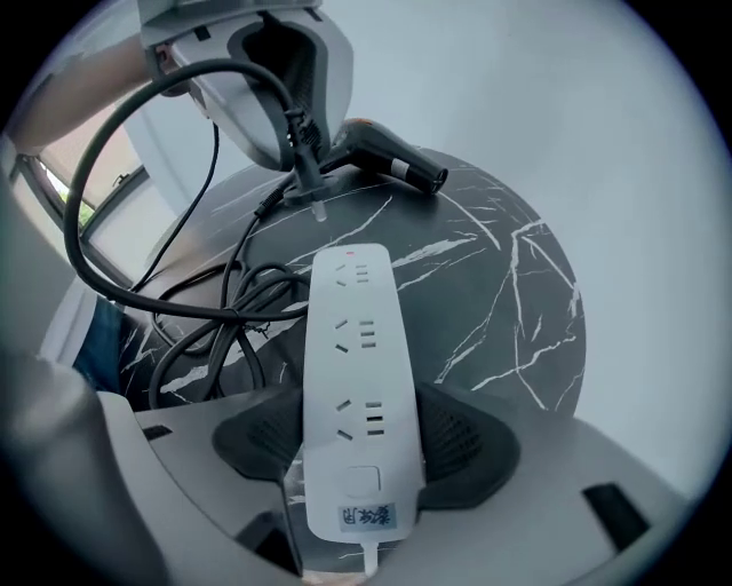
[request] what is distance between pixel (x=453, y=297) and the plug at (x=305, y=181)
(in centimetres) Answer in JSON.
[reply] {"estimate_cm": 13.6}
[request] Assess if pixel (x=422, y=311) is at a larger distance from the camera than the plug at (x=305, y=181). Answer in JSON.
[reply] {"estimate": true}
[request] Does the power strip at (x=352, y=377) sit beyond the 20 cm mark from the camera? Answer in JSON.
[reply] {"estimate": false}
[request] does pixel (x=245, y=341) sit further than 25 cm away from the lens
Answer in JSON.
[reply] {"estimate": false}
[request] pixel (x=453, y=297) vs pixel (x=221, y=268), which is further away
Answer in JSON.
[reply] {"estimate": "pixel (x=221, y=268)"}
